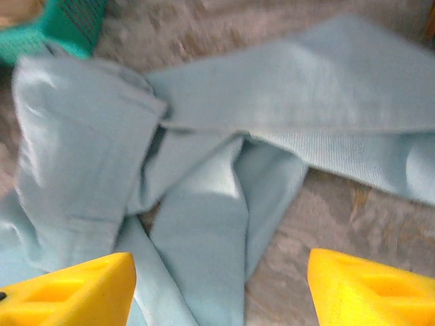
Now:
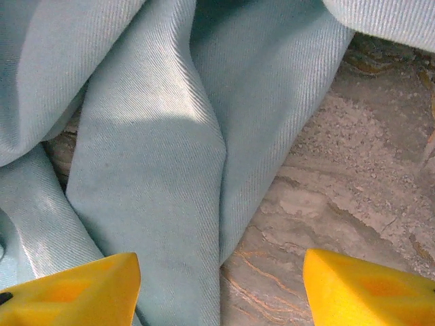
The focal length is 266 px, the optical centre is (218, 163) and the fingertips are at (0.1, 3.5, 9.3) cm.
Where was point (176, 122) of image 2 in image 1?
[224, 198]
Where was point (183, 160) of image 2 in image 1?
[226, 218]
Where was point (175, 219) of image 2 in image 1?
[219, 253]
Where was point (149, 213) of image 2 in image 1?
[203, 250]
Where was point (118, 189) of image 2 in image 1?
[185, 235]
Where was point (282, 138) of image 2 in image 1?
[279, 208]
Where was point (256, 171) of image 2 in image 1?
[265, 225]
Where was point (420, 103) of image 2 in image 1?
[345, 194]
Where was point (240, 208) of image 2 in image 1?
[256, 247]
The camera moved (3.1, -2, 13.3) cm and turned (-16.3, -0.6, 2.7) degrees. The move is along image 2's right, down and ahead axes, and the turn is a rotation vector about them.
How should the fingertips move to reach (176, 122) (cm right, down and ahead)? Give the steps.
Match in image 1: (224, 198)
Lens distortion: small
Corrected for the turn = (224, 198) rotated by (16.3, 0.6, -2.7) degrees = (227, 121)
Parallax in x = 227 − 176 = 51 px
Pixels from centre = 227 − 218 = 9 px
Depth = (focal length × move right − pixels from centre × move ahead) / parallax = (266 × 3.1 − 9 × 13.3) / 51 = (824.6 − 119.7) / 51 = 704.9 / 51 = 13.8 cm
Right of the camera = (x − centre x) × depth / focal length = (176 − 218) × 13.8 / 266 = -2.2 cm
Down from the camera = (y − centre y) × depth / focal length = (122 − 163) × 13.8 / 266 = -2.1 cm
From the fingertips = (right, down, depth) − fingertips = (-2.2, -2.1, 13.8) − (0.1, 3.5, 9.3) = (-2.3, -5.6, 4.5) cm
Between the fingers? no
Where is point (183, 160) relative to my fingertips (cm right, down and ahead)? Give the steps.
Match in image 1: (226, 218)
Lens distortion: small
Corrected for the turn = (226, 218) rotated by (16.3, 0.6, -2.7) degrees = (229, 141)
Parallax in x = 229 − 183 = 46 px
Pixels from centre = 229 − 218 = 11 px
Depth = (focal length × move right − pixels from centre × move ahead) / parallax = (266 × 3.1 − 11 × 13.3) / 46 = (824.6 − 146.3) / 46 = 678.3 / 46 = 14.7 cm
Right of the camera = (x − centre x) × depth / focal length = (183 − 218) × 14.7 / 266 = -1.9 cm
Down from the camera = (y − centre y) × depth / focal length = (160 − 163) × 14.7 / 266 = -0.2 cm
From the fingertips = (right, down, depth) − fingertips = (-1.9, -0.2, 14.7) − (0.1, 3.5, 9.3) = (-2.0, -3.7, 5.4) cm
Between the fingers? no
